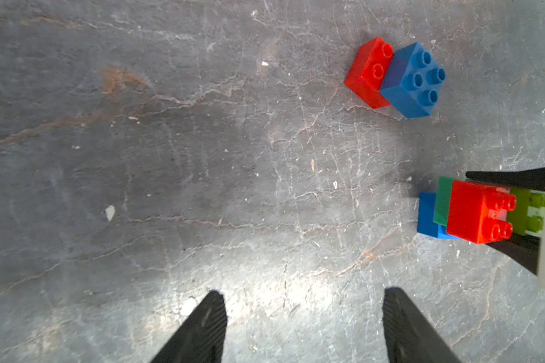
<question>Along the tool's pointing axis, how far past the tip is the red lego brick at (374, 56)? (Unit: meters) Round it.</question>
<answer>Estimated 0.12 m.</answer>
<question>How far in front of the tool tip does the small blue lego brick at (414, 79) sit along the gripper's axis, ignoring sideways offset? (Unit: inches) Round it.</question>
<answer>That'd be 4 in.</answer>
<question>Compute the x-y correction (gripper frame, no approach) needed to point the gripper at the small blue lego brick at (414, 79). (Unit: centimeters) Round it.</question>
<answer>You'd move 7 cm right and 5 cm up.</answer>
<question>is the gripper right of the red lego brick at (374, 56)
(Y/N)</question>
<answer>N</answer>
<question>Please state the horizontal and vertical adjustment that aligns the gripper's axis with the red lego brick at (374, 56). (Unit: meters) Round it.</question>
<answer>It's 0.05 m right and 0.06 m up in the gripper's frame.</answer>
